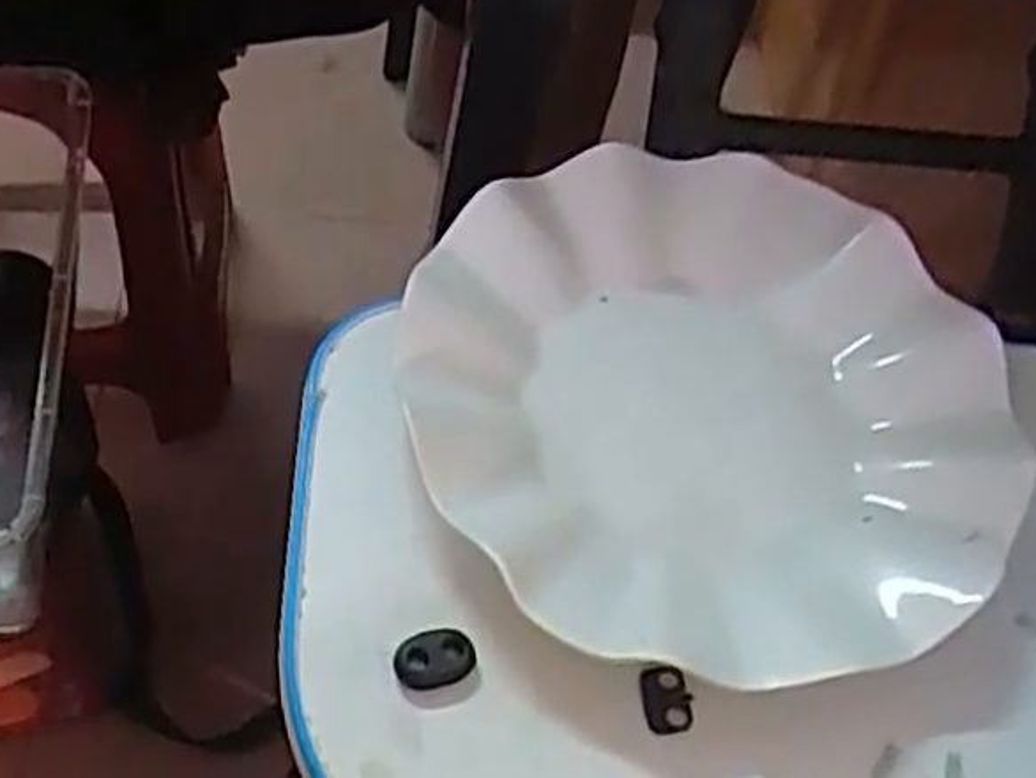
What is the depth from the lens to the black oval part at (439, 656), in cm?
33.5
